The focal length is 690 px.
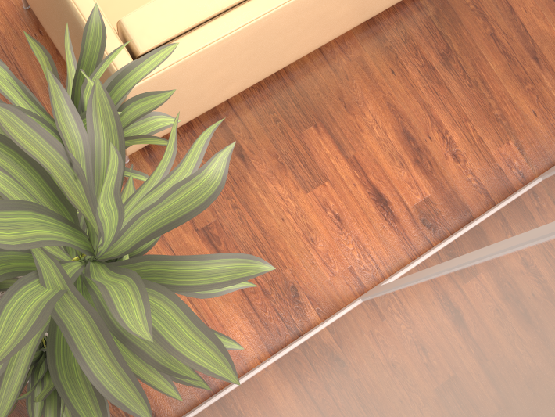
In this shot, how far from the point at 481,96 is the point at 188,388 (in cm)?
191

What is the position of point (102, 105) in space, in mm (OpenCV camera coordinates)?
(-283, -166, 1131)

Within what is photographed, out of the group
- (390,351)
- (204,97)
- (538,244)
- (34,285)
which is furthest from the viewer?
(204,97)

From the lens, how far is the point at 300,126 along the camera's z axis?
10.3ft

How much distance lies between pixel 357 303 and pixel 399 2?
1.47m

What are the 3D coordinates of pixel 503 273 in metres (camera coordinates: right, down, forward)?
(0.49, 0.14, 1.53)

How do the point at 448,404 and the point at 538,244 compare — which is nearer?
the point at 448,404

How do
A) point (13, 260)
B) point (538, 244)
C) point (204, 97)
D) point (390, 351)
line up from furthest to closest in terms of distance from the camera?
point (204, 97) > point (538, 244) > point (390, 351) > point (13, 260)

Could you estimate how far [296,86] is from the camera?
3.17 m

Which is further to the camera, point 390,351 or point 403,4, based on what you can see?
point 403,4

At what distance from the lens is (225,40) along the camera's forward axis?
7.51ft

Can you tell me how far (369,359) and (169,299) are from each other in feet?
2.20

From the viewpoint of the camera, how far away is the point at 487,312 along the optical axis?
1.25m

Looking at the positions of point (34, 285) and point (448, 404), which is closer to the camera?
point (448, 404)

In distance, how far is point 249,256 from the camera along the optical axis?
1.09m

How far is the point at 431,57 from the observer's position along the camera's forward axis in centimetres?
335

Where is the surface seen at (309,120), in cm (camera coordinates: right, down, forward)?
(14, -39, 314)

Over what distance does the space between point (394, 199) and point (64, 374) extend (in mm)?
2285

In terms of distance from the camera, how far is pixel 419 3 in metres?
3.40

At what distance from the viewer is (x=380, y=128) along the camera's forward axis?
321cm

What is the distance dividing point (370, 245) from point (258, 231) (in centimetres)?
51

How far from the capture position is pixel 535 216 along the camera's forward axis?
2107 mm

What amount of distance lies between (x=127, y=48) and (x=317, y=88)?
1.11 m
